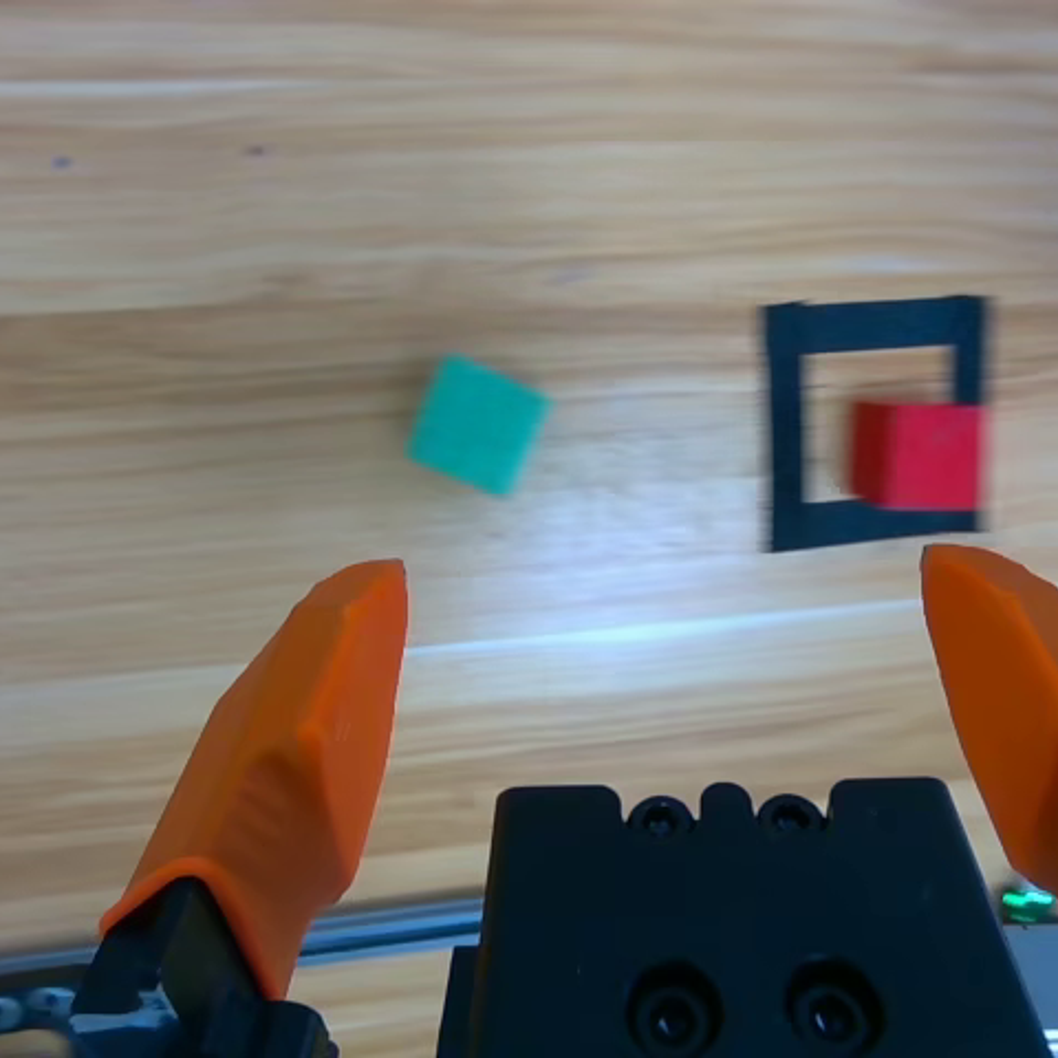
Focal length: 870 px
How broad is the teal-green cube at (479, 419)? No need to be exact. Answer: Around 4 centimeters.
Could you tell me the width of the red cube at (915, 452)? No need to be exact. Answer: Around 5 centimeters.
depth of the red cube at (915, 452)
No need to be exact. Answer: Around 33 centimeters.
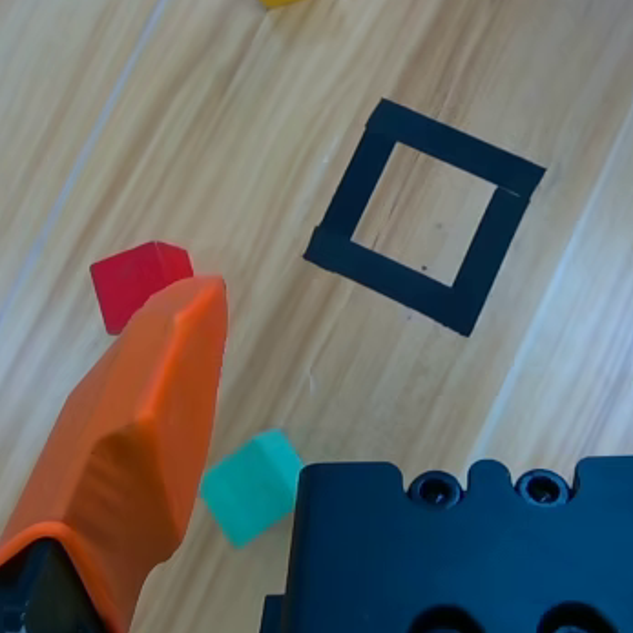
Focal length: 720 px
How broad is the black tape square at (456, 303)? No need to be exact. Answer: Around 10 centimeters.
depth of the teal-green cube at (249, 487)
No need to be exact. Answer: Around 35 centimeters.
